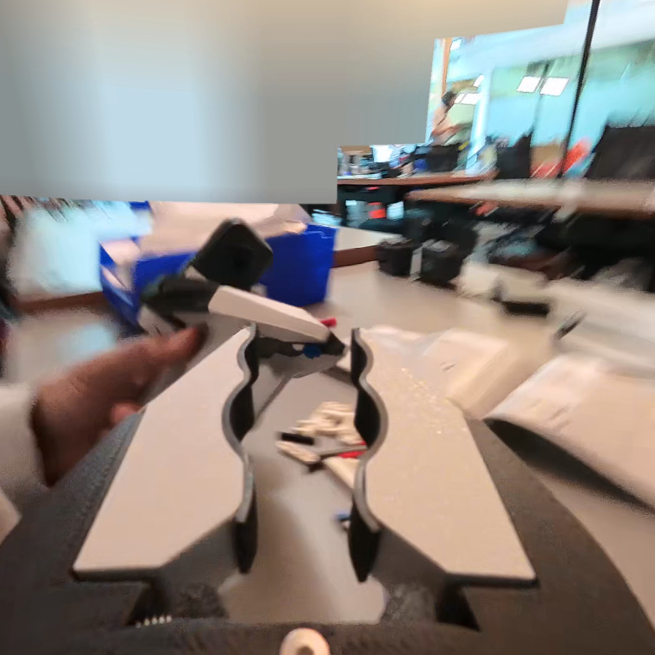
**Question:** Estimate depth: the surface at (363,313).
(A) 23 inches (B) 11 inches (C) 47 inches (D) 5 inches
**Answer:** (A)

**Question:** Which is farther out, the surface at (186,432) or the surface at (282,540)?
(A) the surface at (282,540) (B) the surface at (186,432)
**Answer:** (A)

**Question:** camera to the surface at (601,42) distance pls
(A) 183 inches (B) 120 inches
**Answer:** (A)

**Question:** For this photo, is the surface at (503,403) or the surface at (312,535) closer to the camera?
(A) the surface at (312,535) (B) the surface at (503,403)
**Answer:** (A)

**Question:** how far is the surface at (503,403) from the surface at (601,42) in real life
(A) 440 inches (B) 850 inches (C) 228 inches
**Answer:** (C)

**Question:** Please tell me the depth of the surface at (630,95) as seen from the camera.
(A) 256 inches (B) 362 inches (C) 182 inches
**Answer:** (C)

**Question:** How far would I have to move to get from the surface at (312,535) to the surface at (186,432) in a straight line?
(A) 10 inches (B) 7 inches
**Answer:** (B)

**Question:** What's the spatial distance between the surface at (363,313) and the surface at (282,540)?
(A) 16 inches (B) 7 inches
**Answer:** (A)

